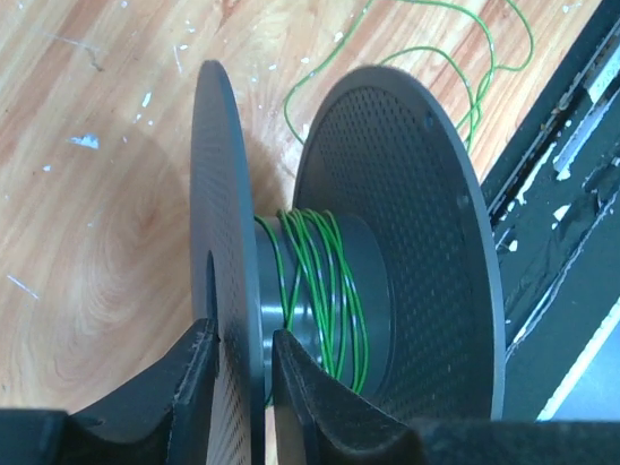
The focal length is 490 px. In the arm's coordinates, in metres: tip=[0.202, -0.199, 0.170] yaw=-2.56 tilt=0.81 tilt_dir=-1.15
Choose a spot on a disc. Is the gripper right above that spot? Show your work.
Disc: at (224, 285)
Spot straight below the gripper: (242, 333)
Error right in the picture ≈ -0.006 m
Error up in the picture ≈ 0.016 m
Picture right, in the arm's axes = (cos(yaw), sin(yaw)) = (cos(-2.56), sin(-2.56)) = (-0.836, -0.549)
Picture up, in the arm's axes = (-sin(yaw), cos(yaw)) = (0.549, -0.836)
Move = error right * picture right + error up * picture up = -0.006 * (-0.836, -0.549) + 0.016 * (0.549, -0.836) = (0.014, -0.010) m
Goal = tip + move = (0.202, -0.199) + (0.014, -0.010) = (0.216, -0.209) m
Length of the move = sqrt(0.014^2 + (-0.010)^2) = 0.017 m
Lined up (within 0.02 m)? 0.017 < 0.02, so yes
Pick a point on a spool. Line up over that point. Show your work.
Spool: at (385, 174)
Spot straight below the gripper: (242, 333)
Error right in the picture ≈ 0.051 m
Error up in the picture ≈ 0.052 m
Picture right, in the arm's axes = (cos(yaw), sin(yaw)) = (cos(-2.56), sin(-2.56)) = (-0.836, -0.549)
Picture up, in the arm's axes = (-sin(yaw), cos(yaw)) = (0.549, -0.836)
Move = error right * picture right + error up * picture up = 0.051 * (-0.836, -0.549) + 0.052 * (0.549, -0.836) = (-0.014, -0.071) m
Goal = tip + move = (0.202, -0.199) + (-0.014, -0.071) = (0.188, -0.270) m
Length of the move = sqrt((-0.014)^2 + (-0.071)^2) = 0.072 m
Already lined up (within 0.02 m)? 0.072 >= 0.02, so no
